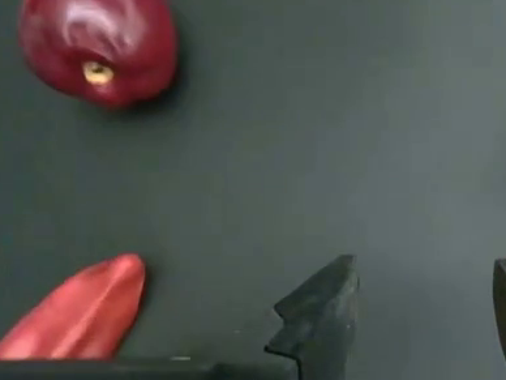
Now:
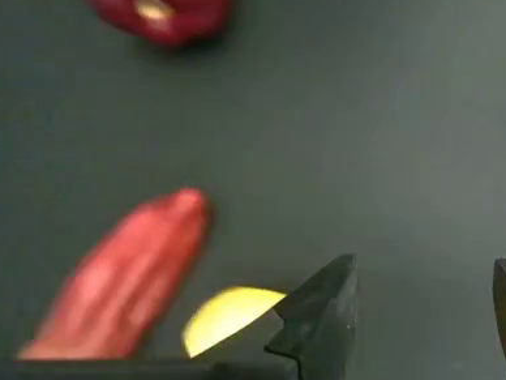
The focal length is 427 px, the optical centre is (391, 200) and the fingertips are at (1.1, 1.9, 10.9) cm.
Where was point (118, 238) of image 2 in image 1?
[47, 308]
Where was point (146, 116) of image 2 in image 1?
[89, 177]
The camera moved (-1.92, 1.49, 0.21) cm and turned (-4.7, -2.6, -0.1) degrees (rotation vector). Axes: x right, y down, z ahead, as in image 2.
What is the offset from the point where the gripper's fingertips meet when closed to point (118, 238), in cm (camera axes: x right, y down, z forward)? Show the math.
Match in image 1: (47, 308)
Lens distortion: small
With the camera's turn undone = (47, 308) rotated by (4.7, 2.6, 0.1) degrees = (83, 268)
Shift in x = 83 − 118 = -35 px
Pixels from centre = 83 − 391 = -308 px
Depth = (focal length × move right − pixels from centre × move ahead) / shift = (427 × (-1.92) − (-308) × 0.21) / (-35) = (-819.84 − (-64.68)) / (-35) = -755.16 / (-35) = 21.6 cm
Right of the camera ≈ -14.0 cm
Down from the camera ≈ 1.9 cm
Offset = (right, down, depth) − fingertips = (-14.0, 1.9, 21.6) − (1.1, 1.9, 10.9) = (-15.1, 0.0, 10.7) cm
Is that point where the fingertips would close? no
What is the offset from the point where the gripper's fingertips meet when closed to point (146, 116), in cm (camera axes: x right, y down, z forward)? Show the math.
Match in image 1: (89, 177)
Lens distortion: small
With the camera's turn undone = (89, 177) rotated by (4.7, 2.6, 0.1) degrees = (115, 142)
Shift in x = 115 − 146 = -31 px
Pixels from centre = 115 − 391 = -276 px
Depth = (focal length × move right − pixels from centre × move ahead) / shift = (427 × (-1.92) − (-276) × 0.21) / (-31) = (-819.84 − (-57.96)) / (-31) = -761.88 / (-31) = 24.6 cm
Right of the camera ≈ -14.3 cm
Down from the camera ≈ -4.9 cm
Offset = (right, down, depth) − fingertips = (-14.3, -4.9, 24.6) − (1.1, 1.9, 10.9) = (-15.4, -6.8, 13.7) cm
Is that point where the fingertips would close? no
